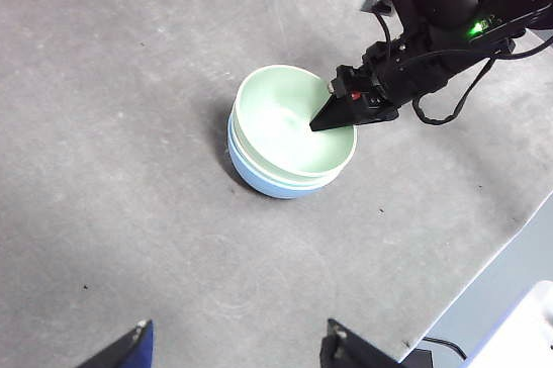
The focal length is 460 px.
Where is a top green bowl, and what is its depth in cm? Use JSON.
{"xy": [279, 98], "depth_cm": 56.7}
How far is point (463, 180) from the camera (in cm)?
61.5
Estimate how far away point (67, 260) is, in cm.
45.2
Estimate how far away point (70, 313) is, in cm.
42.9
